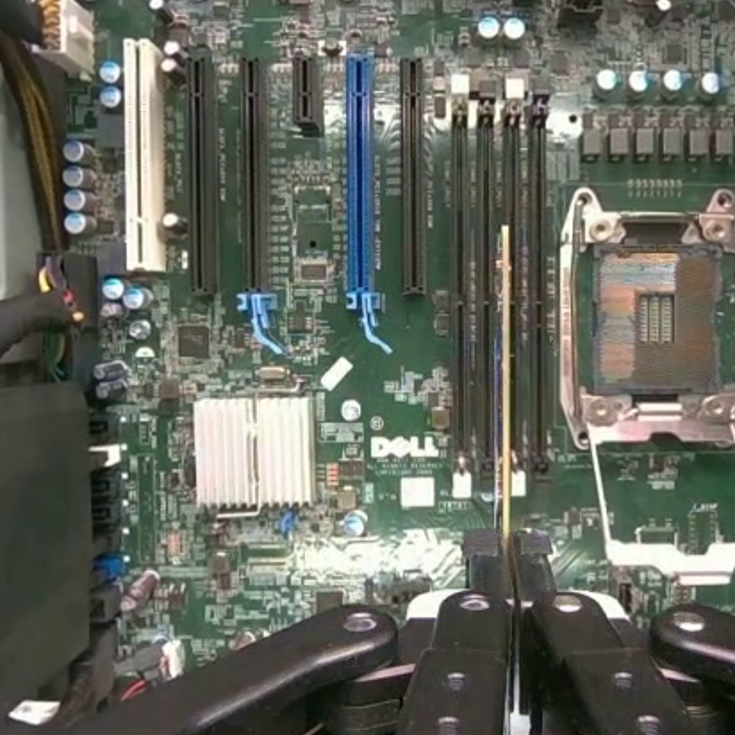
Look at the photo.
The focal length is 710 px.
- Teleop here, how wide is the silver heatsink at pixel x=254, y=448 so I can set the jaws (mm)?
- approx. 45mm
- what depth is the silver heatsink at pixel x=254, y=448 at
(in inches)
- approx. 10.7in
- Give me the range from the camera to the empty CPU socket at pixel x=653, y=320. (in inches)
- approx. 11.0in
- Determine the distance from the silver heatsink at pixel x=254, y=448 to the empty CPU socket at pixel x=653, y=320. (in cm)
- approx. 16.4cm
